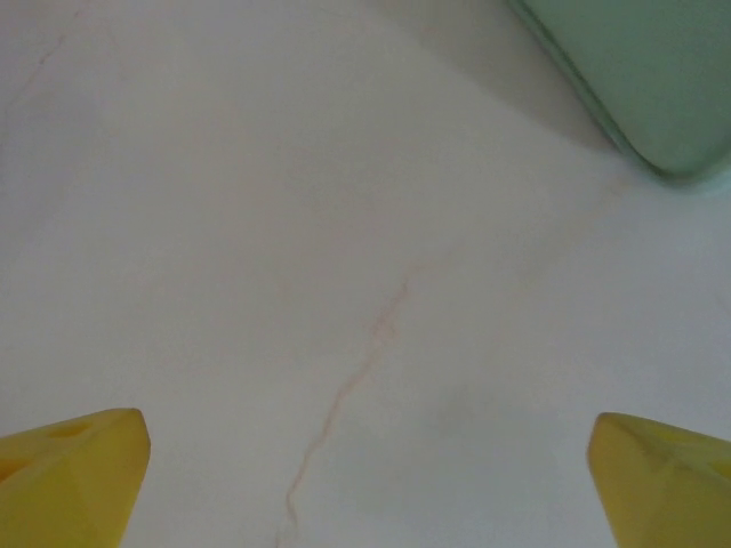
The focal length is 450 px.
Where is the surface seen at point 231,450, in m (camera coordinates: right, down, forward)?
(-0.054, 0.073, 0.184)

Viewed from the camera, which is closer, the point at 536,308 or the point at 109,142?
the point at 536,308

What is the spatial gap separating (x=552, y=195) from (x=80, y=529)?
188 mm

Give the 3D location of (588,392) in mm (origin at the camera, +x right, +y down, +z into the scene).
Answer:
(83, 44, 165)

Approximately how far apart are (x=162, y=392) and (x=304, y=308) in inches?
2.87

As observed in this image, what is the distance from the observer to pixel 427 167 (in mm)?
204

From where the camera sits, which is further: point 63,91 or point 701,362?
point 63,91

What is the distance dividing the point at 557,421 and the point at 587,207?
87mm

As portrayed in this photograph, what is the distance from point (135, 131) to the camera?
0.245m

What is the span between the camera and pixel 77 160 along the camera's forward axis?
247mm

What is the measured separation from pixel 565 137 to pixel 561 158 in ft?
0.034

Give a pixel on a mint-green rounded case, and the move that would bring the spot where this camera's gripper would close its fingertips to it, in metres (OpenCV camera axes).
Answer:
[640, 80], offset (0.099, -0.104, 0.067)

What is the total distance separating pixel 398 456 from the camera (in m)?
0.171

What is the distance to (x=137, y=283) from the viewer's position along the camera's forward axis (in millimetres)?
216

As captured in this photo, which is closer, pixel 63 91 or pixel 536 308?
pixel 536 308

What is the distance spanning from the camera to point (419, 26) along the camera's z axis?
229 mm

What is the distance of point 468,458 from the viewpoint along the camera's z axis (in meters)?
0.166

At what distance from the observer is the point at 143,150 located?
9.46 inches
